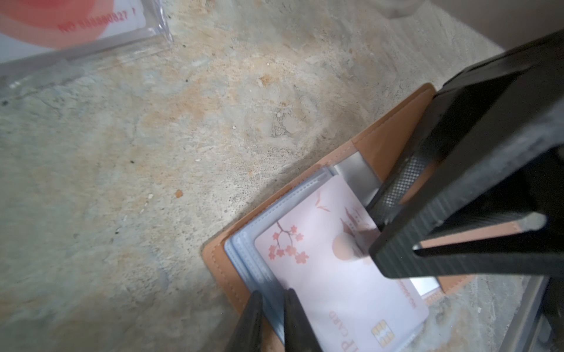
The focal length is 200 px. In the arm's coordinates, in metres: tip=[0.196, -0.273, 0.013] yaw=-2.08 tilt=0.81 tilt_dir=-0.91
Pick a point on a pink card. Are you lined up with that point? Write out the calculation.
Pink card: pixel (320, 274)
Going straight down, the gripper lands at: (273, 296)
Error right in the picture ≈ 0.020 m
Error up in the picture ≈ 0.010 m
Picture right, in the arm's axes = (cos(yaw), sin(yaw)) = (cos(-2.08), sin(-2.08)) = (-0.487, -0.873)
Picture up, in the arm's axes = (-sin(yaw), cos(yaw)) = (0.873, -0.487)
Move = error right · picture right + error up · picture up = 0.020 · (-0.487, -0.873) + 0.010 · (0.873, -0.487) = (-0.001, -0.022) m
New position = tip + move = (0.196, -0.273) + (-0.001, -0.022) = (0.195, -0.295) m
Distance to move = √((-0.001)² + (-0.022)²) = 0.022 m
Lined up (within 0.02 m)? 0.022 ≥ 0.02, so no
